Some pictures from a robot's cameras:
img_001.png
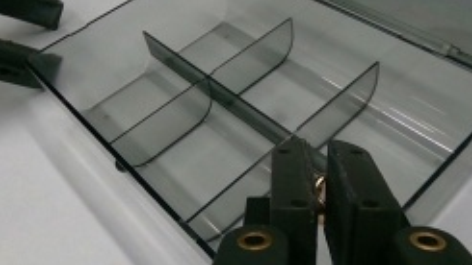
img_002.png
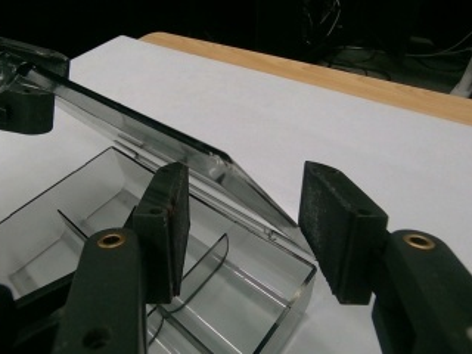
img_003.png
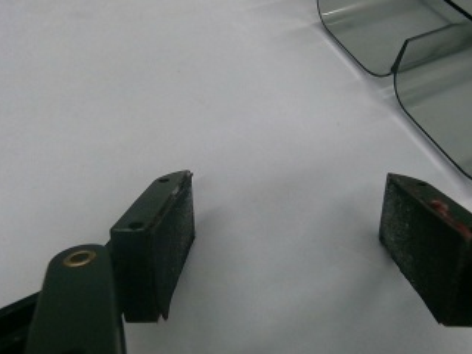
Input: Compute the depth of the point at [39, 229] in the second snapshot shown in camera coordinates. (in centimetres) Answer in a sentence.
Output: Along the camera's viewing axis, the point at [39, 229] in the second snapshot shown is 22.7 cm out.
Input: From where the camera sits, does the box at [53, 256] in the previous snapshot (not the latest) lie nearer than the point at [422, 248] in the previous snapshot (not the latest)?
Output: No
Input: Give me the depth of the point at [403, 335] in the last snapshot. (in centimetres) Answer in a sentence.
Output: The camera is separated from the point at [403, 335] in the last snapshot by 8.8 cm.
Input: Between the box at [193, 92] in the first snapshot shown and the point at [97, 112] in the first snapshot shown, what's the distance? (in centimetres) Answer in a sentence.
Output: The box at [193, 92] in the first snapshot shown and the point at [97, 112] in the first snapshot shown are 6.8 cm apart.
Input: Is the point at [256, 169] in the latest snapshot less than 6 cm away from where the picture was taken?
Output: No
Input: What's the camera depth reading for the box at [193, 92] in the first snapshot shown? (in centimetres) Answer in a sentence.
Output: The box at [193, 92] in the first snapshot shown appears at a camera distance of 21.1 cm.
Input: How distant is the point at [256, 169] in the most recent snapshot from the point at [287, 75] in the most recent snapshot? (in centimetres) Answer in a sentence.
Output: From the point at [287, 75] in the most recent snapshot to the point at [256, 169] in the most recent snapshot it is 5.1 cm.
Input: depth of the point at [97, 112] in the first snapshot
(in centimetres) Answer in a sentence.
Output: The point at [97, 112] in the first snapshot lies at roughly 24.8 cm from the camera.
